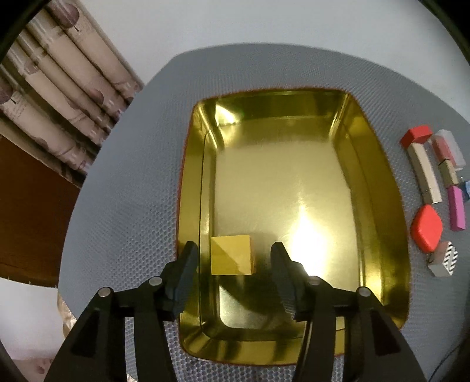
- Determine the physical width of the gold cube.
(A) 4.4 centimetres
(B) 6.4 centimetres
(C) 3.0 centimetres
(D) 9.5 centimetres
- (C)
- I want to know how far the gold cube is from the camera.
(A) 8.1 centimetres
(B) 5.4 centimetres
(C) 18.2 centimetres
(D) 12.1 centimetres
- (D)
